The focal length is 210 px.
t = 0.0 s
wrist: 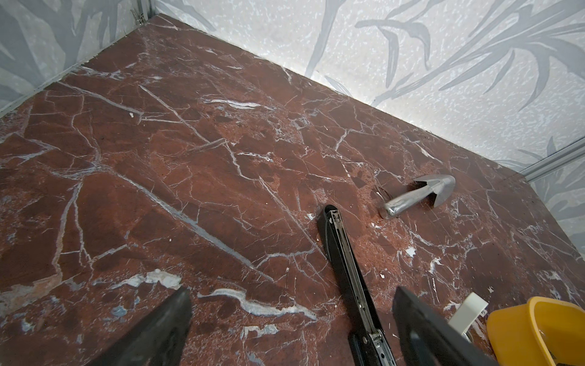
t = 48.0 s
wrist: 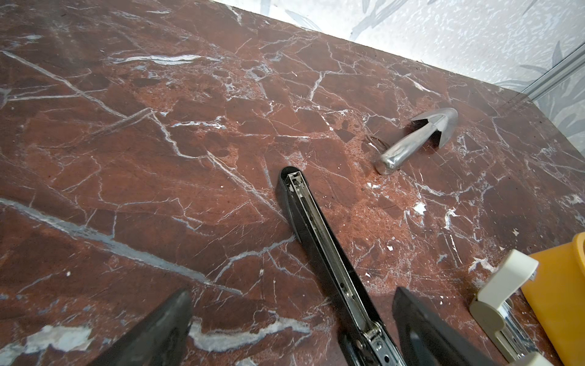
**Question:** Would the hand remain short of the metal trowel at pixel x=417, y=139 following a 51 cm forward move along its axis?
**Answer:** no

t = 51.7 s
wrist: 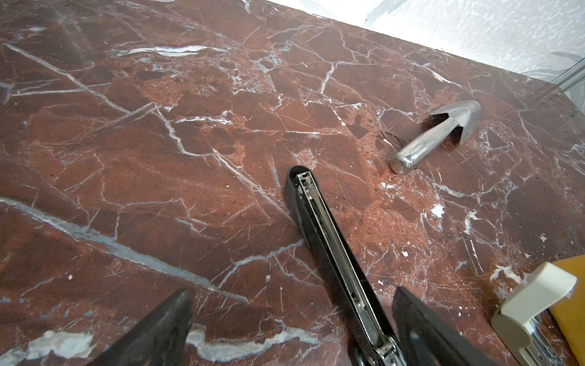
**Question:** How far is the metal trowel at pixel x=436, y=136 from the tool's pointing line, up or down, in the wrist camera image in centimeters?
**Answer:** up: 2.0

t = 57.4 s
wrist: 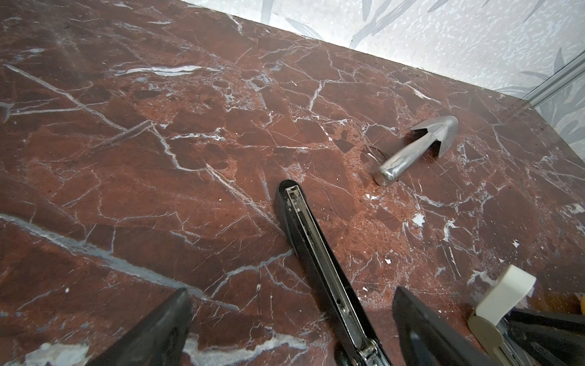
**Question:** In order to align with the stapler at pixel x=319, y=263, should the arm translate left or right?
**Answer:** right

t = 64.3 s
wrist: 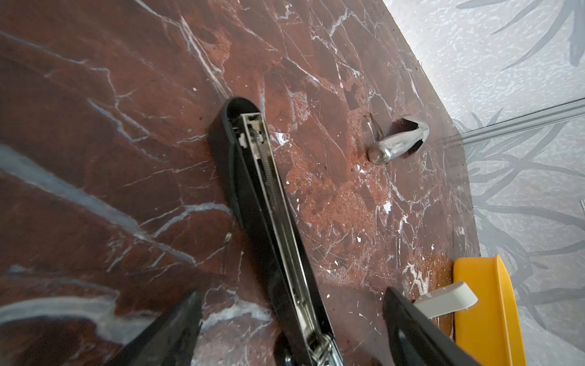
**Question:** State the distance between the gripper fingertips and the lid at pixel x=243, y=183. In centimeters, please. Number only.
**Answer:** 6.1

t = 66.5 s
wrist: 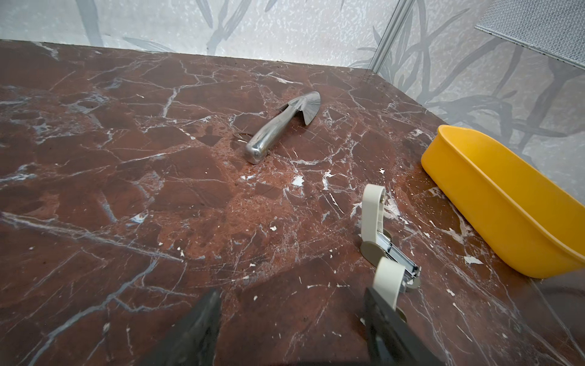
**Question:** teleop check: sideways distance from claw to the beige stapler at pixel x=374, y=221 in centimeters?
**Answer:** right: 8.1

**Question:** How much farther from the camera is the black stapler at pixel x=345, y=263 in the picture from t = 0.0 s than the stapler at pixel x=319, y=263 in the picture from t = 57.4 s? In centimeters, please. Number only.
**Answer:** 7.6

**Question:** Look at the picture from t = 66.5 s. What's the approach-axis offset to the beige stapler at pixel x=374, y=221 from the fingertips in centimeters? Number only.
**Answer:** 9.8

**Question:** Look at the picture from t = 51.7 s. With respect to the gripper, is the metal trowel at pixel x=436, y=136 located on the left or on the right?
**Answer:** right

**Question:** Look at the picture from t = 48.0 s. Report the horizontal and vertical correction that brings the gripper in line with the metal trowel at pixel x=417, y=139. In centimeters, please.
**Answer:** right: 17.6, then up: 1.0

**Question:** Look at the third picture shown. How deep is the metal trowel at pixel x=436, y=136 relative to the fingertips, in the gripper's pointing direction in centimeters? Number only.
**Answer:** 19.2

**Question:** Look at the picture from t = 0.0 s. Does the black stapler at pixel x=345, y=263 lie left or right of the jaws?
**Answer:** right

